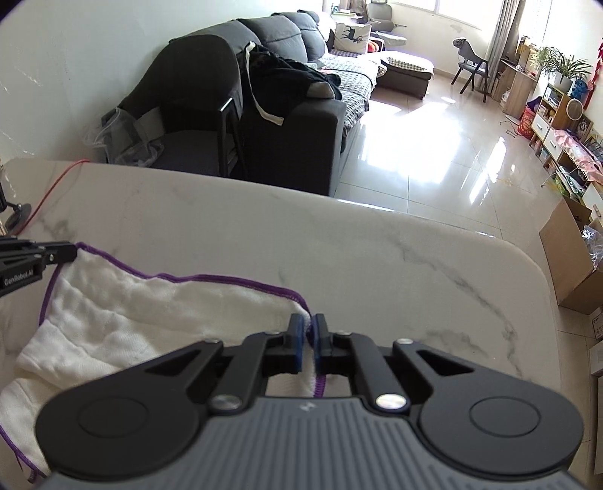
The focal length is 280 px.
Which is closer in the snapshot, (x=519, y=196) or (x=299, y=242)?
(x=299, y=242)

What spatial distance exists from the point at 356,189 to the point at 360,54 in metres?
1.80

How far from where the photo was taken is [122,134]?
2.469ft

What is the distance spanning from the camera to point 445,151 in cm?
185.8

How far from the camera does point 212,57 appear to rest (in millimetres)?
745

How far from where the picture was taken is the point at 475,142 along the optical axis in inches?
80.46

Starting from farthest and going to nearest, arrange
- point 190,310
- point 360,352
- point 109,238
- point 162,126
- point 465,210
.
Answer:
point 465,210
point 162,126
point 109,238
point 190,310
point 360,352

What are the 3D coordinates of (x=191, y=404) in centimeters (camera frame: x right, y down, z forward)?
(-2.7, 3.4, 5.2)

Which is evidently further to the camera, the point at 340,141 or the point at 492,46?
the point at 492,46

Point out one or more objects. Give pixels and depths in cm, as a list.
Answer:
- purple-edged white towel (150, 313): 17.7 cm

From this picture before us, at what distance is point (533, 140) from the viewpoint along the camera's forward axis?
2.21 m

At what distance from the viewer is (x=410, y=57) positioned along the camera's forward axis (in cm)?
244.1

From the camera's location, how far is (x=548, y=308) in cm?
22.1

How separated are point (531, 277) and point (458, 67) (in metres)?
4.39

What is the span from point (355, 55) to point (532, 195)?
2041 millimetres

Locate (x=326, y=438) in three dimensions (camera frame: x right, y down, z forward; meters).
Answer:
(0.003, 0.036, 0.045)

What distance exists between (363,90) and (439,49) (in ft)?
9.46

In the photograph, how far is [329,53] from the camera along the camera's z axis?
2.23 metres
